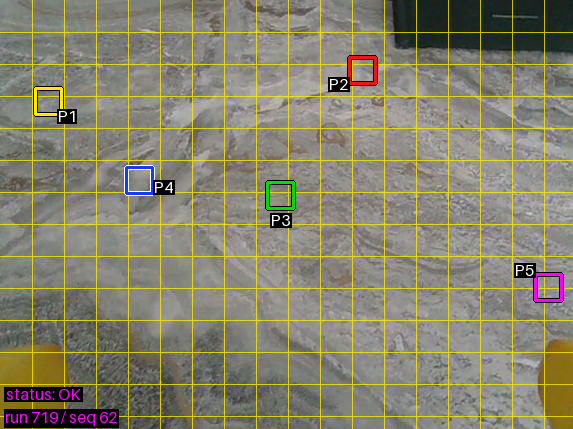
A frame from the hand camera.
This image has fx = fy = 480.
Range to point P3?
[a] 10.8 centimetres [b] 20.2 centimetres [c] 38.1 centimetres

[b]

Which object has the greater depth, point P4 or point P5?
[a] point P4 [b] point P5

[a]

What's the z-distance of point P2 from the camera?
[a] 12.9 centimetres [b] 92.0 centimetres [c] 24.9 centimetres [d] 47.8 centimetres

[c]

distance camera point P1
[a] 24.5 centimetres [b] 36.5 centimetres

[a]

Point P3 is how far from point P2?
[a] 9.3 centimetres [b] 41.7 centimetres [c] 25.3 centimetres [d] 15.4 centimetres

[a]

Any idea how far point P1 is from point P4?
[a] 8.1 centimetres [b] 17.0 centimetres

[a]

